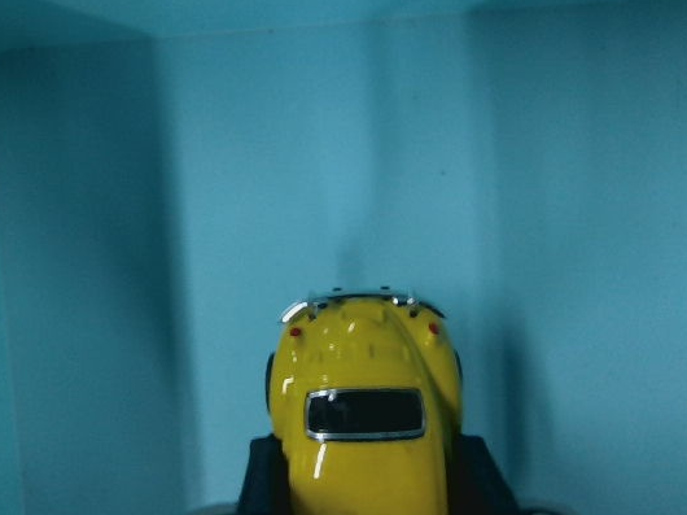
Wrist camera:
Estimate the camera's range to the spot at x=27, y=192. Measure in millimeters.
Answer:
184 millimetres
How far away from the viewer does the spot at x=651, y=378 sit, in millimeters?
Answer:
185 millimetres
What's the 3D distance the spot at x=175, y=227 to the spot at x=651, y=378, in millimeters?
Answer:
152 millimetres
